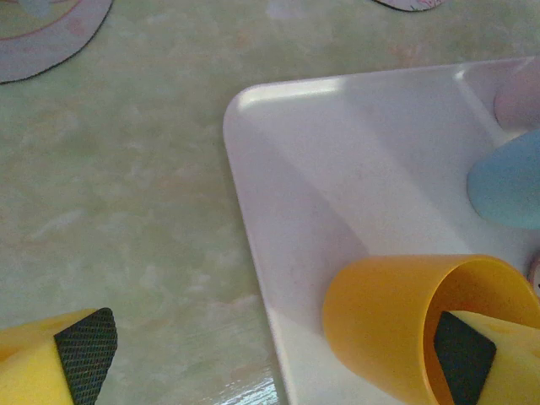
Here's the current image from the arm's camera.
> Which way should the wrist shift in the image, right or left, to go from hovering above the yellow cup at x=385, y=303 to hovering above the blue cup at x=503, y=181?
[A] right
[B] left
A
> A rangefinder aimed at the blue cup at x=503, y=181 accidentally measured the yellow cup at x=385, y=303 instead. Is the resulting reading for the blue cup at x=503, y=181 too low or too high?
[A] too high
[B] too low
B
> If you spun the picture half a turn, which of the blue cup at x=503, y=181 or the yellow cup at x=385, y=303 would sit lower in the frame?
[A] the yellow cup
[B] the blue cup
B
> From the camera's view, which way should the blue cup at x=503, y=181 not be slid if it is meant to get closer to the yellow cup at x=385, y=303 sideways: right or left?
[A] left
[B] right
B
